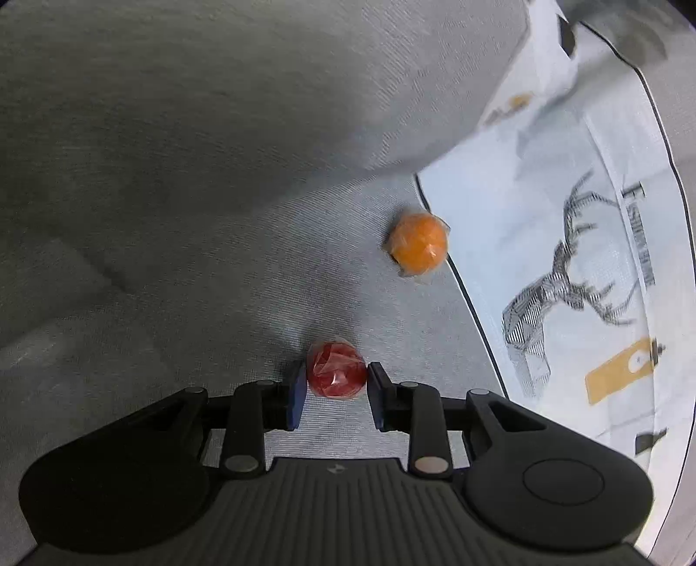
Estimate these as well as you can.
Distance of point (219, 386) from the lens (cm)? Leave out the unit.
15.2
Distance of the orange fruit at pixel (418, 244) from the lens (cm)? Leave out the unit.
19.8
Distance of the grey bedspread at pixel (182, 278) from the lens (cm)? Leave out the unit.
14.5
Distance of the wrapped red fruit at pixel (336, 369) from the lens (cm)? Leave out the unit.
14.9
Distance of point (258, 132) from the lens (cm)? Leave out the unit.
6.9
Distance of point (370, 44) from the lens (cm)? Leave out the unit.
6.6
